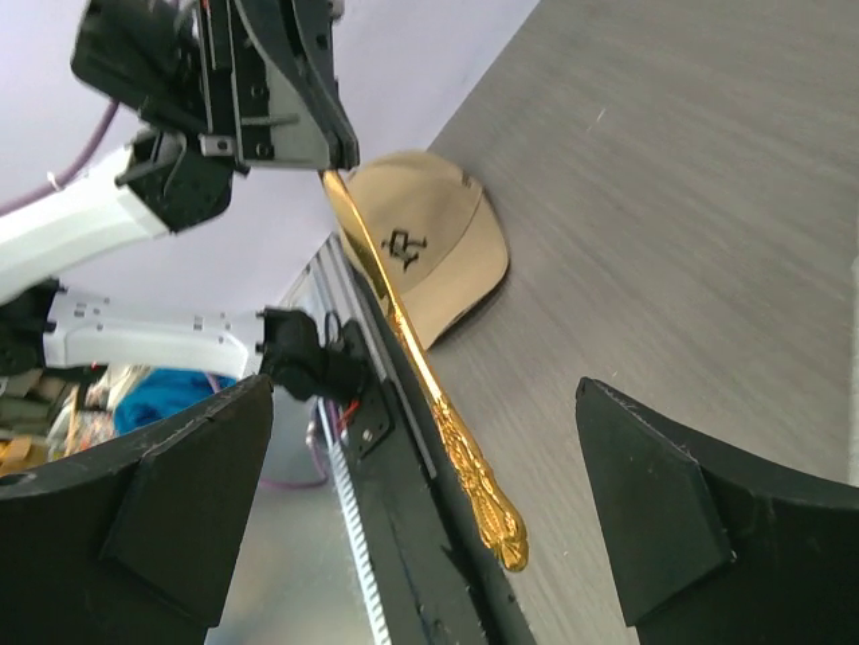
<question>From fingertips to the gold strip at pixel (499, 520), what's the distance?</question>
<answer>2.9 inches.</answer>
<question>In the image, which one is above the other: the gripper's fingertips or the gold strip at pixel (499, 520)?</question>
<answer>The gripper's fingertips.</answer>
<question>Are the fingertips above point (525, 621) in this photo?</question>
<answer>Yes.</answer>
